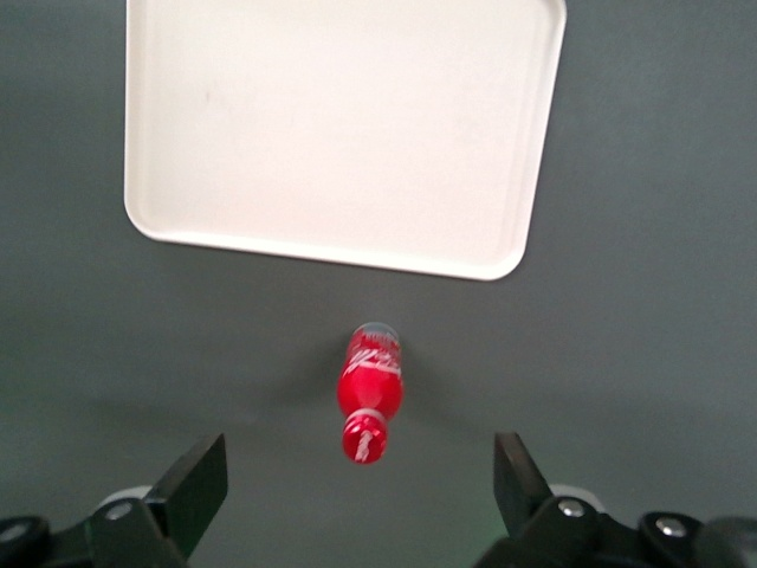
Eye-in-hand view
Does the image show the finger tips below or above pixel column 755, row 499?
In the image, the finger tips are above pixel column 755, row 499.

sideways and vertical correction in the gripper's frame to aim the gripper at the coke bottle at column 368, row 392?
It's 0.1 in left and 1.8 in down in the gripper's frame.

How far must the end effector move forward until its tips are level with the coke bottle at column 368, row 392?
6.5 in forward.

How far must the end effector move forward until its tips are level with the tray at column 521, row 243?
11.6 in forward.

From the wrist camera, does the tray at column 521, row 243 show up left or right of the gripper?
The answer is right.

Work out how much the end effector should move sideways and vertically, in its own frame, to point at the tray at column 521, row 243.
Aligning the claw with the tray at column 521, row 243 in gripper coordinates takes 5.5 in right and 2.2 in up.

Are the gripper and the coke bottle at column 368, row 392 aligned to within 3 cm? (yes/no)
No.

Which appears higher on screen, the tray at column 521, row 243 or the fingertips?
The tray at column 521, row 243 is higher in the image.

